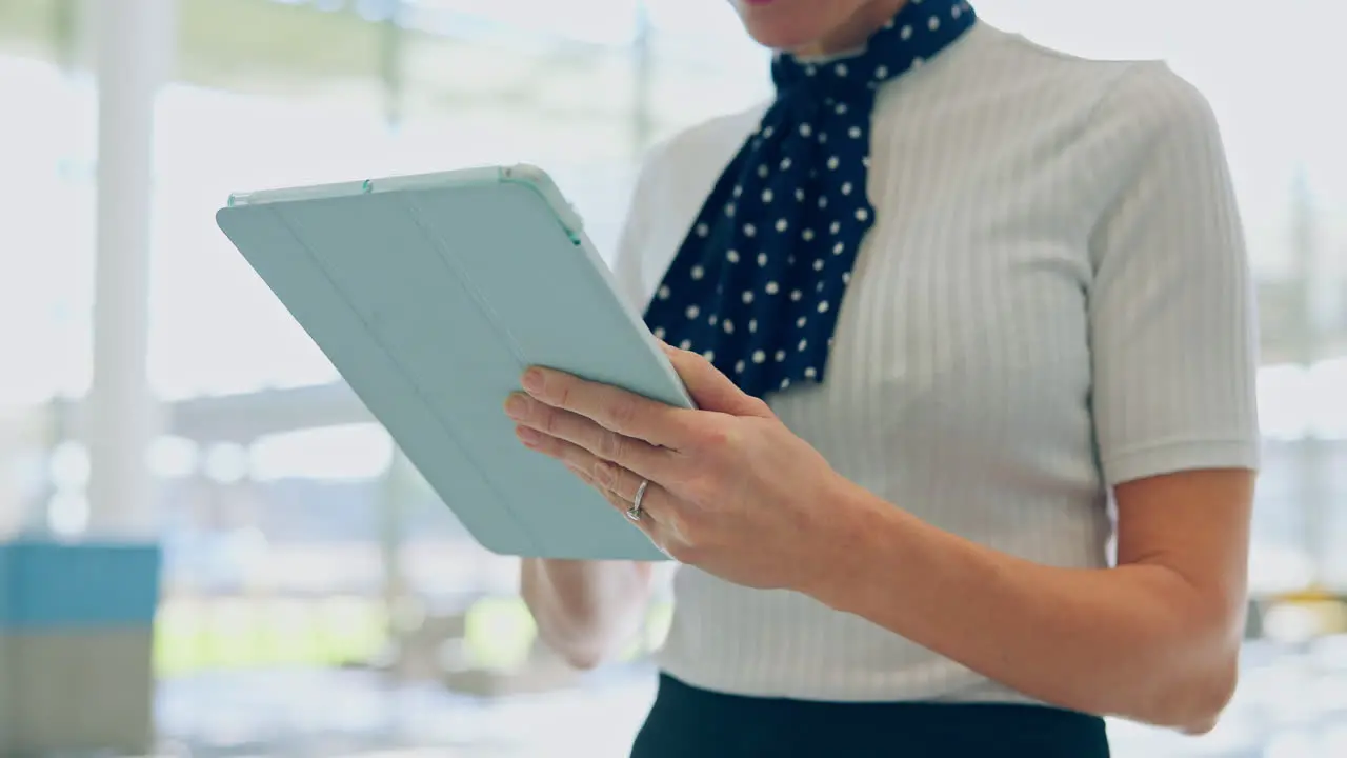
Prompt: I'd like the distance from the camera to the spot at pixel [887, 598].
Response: About 103.2 centimetres.

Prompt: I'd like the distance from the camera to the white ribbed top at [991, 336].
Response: About 115.0 centimetres.

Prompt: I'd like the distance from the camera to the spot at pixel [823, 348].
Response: About 118.8 centimetres.

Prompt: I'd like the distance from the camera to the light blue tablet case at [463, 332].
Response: About 103.2 centimetres.

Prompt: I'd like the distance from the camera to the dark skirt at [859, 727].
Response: About 113.7 centimetres.

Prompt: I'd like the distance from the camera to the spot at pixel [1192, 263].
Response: About 112.4 centimetres.

